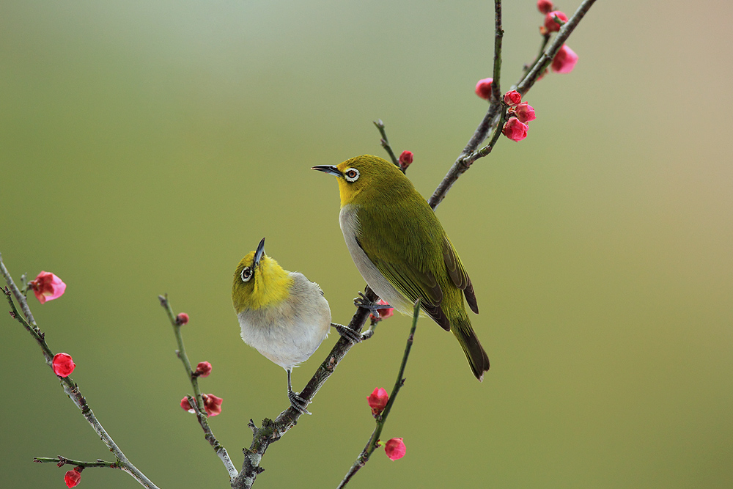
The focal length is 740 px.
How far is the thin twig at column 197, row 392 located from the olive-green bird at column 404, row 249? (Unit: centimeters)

About 10.5 cm.

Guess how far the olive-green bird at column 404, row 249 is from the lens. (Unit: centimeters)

Approximately 30.9 cm.

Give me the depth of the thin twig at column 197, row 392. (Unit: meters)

It's 0.253 m away.

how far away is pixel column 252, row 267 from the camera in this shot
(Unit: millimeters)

About 270 mm.

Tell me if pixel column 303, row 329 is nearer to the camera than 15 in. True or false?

True.

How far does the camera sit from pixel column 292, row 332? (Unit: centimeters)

The depth is 26.8 cm.

